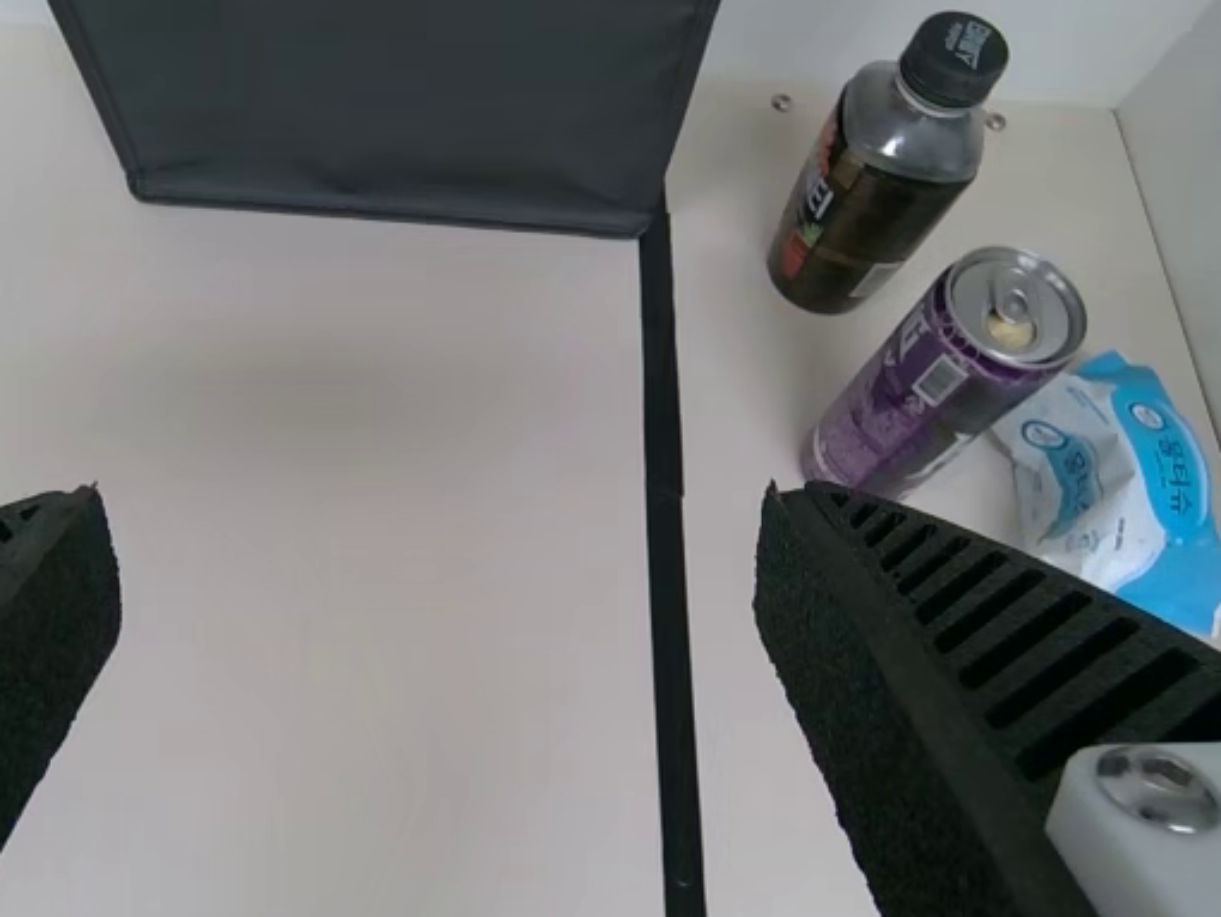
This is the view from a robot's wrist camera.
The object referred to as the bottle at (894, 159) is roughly seventeen centimetres long.
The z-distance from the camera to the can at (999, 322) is thirty-five centimetres.
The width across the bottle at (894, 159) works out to seven centimetres.
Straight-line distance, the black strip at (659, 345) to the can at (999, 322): nineteen centimetres.
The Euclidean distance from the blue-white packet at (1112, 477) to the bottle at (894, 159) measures eighteen centimetres.
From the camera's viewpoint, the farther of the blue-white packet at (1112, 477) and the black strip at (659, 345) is the black strip.
